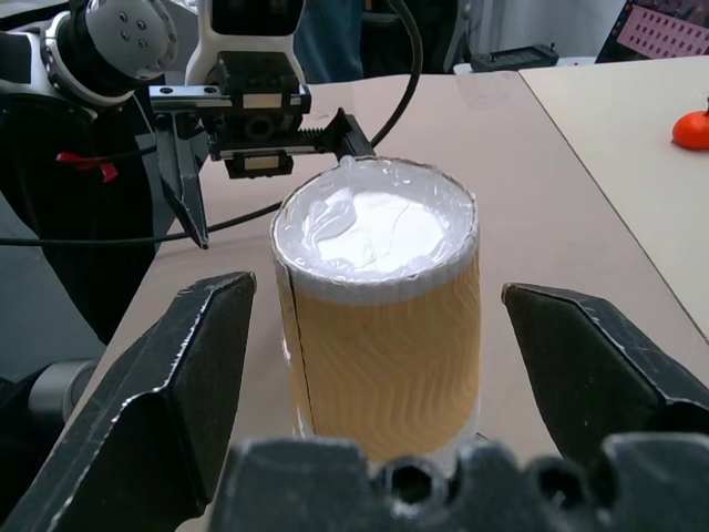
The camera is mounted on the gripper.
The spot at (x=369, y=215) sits 0.10 m from the camera.
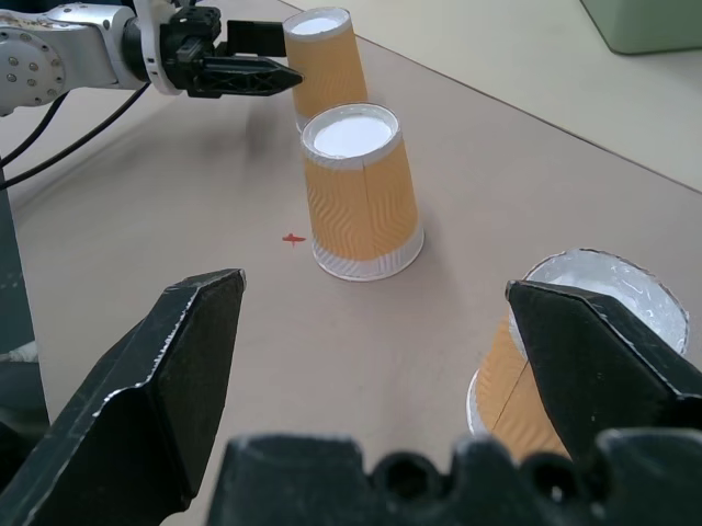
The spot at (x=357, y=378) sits 0.23 m from the camera.
